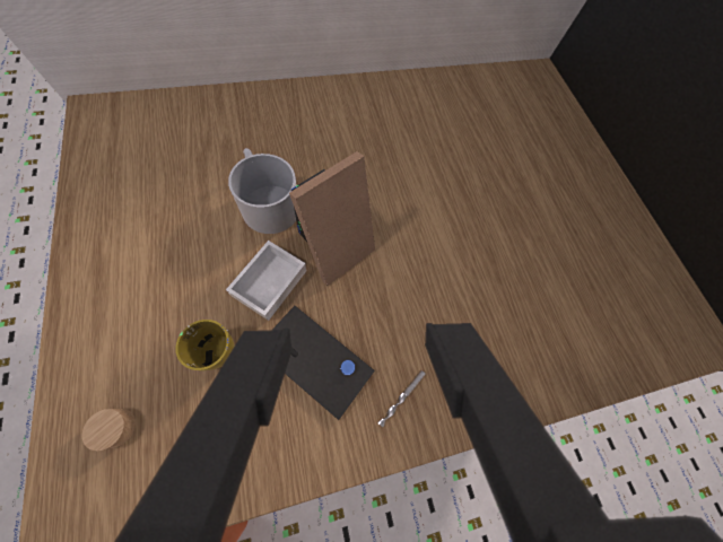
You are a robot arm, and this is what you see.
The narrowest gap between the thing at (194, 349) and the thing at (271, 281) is 4 centimetres.
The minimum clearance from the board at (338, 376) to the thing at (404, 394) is 4 centimetres.
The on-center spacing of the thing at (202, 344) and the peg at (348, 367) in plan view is 17 centimetres.
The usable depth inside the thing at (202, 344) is 5 centimetres.
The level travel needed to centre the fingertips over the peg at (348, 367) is 2 centimetres.
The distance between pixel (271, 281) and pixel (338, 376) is 17 centimetres.
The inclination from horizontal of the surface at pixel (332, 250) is 72 deg.
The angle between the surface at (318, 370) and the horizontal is 0 deg.
